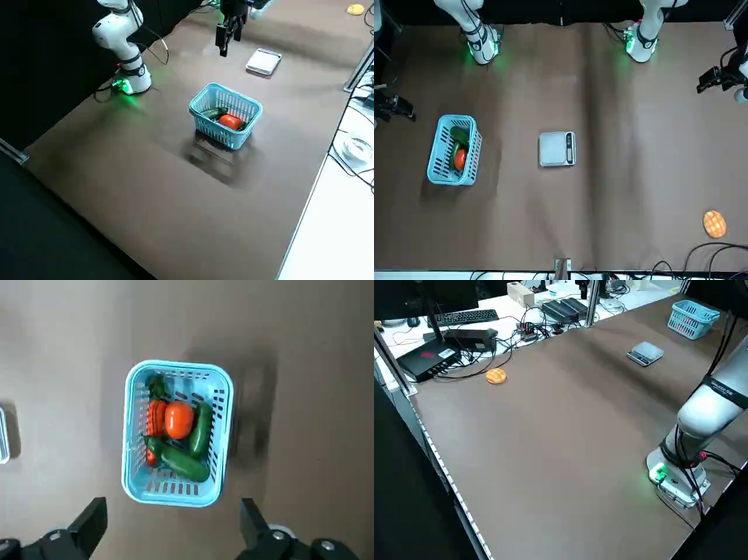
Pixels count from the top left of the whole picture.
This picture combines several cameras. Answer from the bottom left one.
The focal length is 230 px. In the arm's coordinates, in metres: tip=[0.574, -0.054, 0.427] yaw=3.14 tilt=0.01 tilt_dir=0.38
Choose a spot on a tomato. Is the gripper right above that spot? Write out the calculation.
Tomato: at (178, 420)
Going straight down, the gripper lands at: (185, 426)
Error right in the image ≈ -0.015 m
Error up in the image ≈ 0.015 m
Image right, in the arm's axes = (cos(yaw), sin(yaw)) = (cos(3.14), sin(3.14)) = (-1.000, 0.002)
Image up, in the arm's axes = (-sin(yaw), cos(yaw)) = (-0.002, -1.000)
Move = error right × image right + error up × image up = -0.015 × (-1.000, 0.002) + 0.015 × (-0.002, -1.000) = (0.015, -0.015) m
New position = tip + move = (0.574, -0.054) + (0.015, -0.015) = (0.589, -0.069) m
Length of the move = √(0.015² + (-0.015)²) = 0.021 m
Lined up (within 0.02 m)? 0.021 ≥ 0.02, so no
